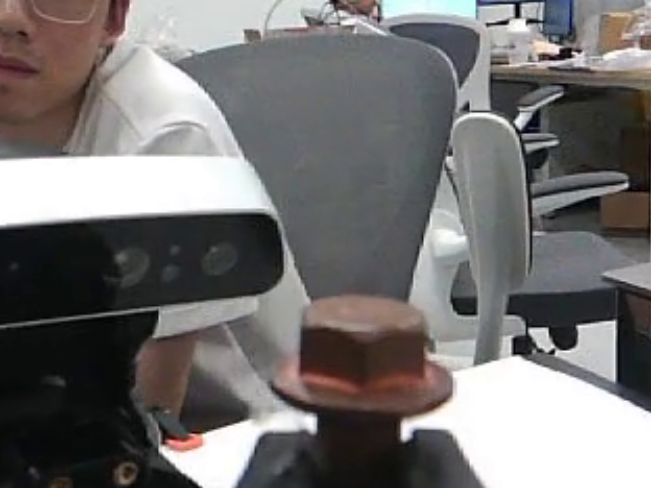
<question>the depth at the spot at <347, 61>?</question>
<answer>45.9 in.</answer>
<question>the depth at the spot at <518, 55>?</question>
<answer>150.3 in.</answer>
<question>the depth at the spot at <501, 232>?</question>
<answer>45.6 in.</answer>
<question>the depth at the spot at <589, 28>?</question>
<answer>141.7 in.</answer>
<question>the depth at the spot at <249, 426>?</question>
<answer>26.2 in.</answer>
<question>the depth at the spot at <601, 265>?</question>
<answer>83.2 in.</answer>
